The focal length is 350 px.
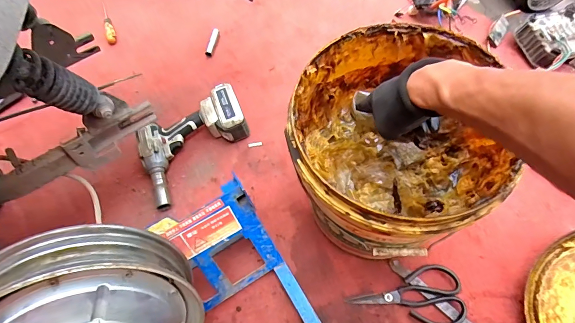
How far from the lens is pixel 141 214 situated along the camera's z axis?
754 mm

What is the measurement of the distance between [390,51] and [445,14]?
414 mm

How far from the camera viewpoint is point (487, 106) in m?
0.28

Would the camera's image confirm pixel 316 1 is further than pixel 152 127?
Yes

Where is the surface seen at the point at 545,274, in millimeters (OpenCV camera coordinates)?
(440, 193, 591)

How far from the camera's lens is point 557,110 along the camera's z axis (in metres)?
0.23

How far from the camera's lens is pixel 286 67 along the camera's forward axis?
34.85 inches

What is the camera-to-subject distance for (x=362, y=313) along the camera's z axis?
2.054 feet

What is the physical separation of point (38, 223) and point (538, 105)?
947mm

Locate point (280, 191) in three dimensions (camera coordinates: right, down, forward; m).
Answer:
(-0.014, 0.064, 0.744)

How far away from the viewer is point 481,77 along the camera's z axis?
0.989 ft

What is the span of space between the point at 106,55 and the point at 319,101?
2.273 feet

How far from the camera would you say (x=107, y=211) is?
74.3 centimetres

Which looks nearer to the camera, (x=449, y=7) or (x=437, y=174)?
(x=437, y=174)

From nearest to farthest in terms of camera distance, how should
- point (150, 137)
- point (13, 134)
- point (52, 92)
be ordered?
point (52, 92) < point (150, 137) < point (13, 134)

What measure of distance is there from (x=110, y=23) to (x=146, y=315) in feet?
2.96

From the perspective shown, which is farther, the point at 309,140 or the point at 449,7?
the point at 449,7

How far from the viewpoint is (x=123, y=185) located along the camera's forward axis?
30.87 inches

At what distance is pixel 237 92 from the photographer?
0.86 metres

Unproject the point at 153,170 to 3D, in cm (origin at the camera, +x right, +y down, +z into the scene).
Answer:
(-28.9, 2.0, 74.6)

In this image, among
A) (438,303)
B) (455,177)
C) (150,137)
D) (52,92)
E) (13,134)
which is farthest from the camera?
(13,134)

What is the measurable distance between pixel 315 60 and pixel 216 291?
43.1cm

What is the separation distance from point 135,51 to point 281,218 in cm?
62.4
